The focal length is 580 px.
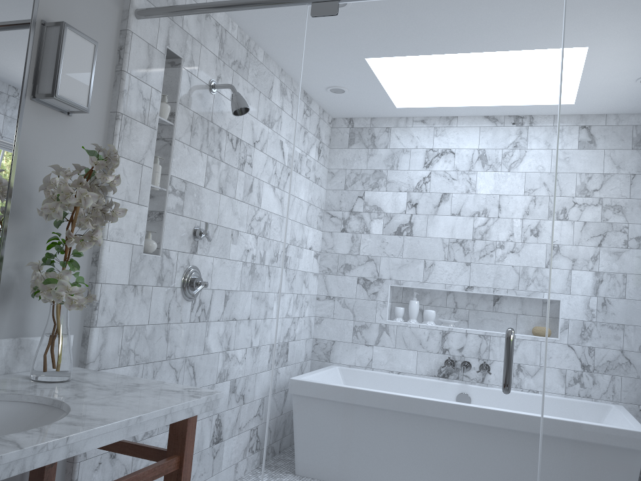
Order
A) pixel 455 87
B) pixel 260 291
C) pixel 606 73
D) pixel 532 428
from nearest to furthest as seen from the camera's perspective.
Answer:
1. pixel 532 428
2. pixel 260 291
3. pixel 606 73
4. pixel 455 87

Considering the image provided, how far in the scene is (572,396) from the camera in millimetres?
5241

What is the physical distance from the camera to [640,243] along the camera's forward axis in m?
5.78

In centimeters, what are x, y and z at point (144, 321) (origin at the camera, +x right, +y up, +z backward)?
(-145, -67, -480)

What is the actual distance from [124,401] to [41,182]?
0.81 meters

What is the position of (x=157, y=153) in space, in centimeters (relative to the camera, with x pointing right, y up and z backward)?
(-161, 86, -570)

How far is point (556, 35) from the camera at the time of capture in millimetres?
5818

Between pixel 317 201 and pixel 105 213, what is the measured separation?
491 cm

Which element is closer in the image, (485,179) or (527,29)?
(527,29)

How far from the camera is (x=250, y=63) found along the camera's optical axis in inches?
254

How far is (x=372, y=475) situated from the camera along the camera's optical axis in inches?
180

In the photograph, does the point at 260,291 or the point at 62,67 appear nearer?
the point at 62,67

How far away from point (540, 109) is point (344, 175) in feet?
7.57

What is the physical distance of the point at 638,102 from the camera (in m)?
6.19

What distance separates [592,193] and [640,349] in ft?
5.43

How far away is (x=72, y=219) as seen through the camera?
5.91ft

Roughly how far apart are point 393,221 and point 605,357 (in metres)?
2.44

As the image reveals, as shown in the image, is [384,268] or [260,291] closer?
[260,291]

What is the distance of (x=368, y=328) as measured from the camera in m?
5.89

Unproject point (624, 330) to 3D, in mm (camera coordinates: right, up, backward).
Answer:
(2830, -836, -5442)

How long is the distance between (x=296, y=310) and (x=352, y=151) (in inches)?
85.0

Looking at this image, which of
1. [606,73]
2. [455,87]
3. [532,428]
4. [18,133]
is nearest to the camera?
[18,133]

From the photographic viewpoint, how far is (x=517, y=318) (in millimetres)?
5707
